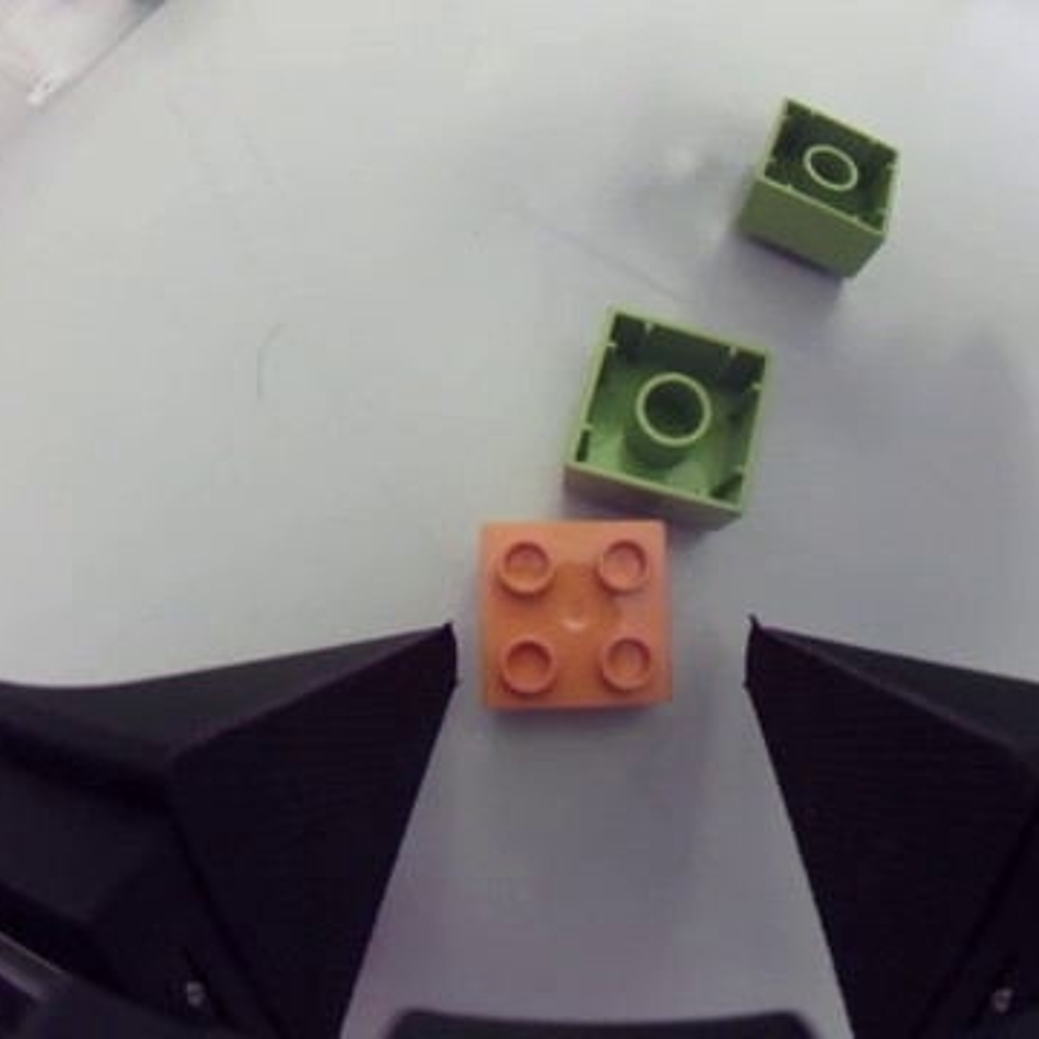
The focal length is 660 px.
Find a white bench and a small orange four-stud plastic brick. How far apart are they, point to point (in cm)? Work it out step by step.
White bench: at (137, 373), depth ≈ 12.9 cm
Small orange four-stud plastic brick: at (575, 613), depth ≈ 10.4 cm
Difference in the image plane ≈ 11.8 cm
Depth difference = 12.9 - 10.4 = 2.5 cm
Total distance = √(difference in the image plane² + depth difference²) = √(11.8² + 2.5²) = 12.1 cm
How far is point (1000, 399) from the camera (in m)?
0.145
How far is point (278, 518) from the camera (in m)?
0.124
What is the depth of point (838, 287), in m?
0.148
